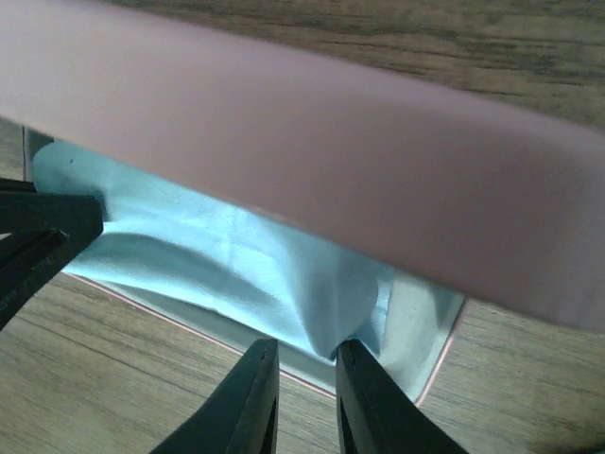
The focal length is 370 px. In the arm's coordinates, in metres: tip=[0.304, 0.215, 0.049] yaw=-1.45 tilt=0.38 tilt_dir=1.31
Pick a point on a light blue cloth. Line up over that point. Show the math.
Light blue cloth: at (173, 241)
Spot straight below the gripper: (337, 307)
Error right in the picture ≈ -0.065 m
Error up in the picture ≈ 0.015 m
Picture right, in the arm's axes = (cos(yaw), sin(yaw)) = (cos(-1.45), sin(-1.45)) = (0.121, -0.993)
Picture up, in the arm's axes = (-sin(yaw), cos(yaw)) = (0.993, 0.121)
Move = error right · picture right + error up · picture up = -0.065 · (0.121, -0.993) + 0.015 · (0.993, 0.121) = (0.007, 0.066) m
New position = tip + move = (0.304, 0.215) + (0.007, 0.066) = (0.311, 0.281) m
Distance to move = √(0.007² + 0.066²) = 0.066 m
Lined up already (within 0.02 m)? 0.066 ≥ 0.02, so no
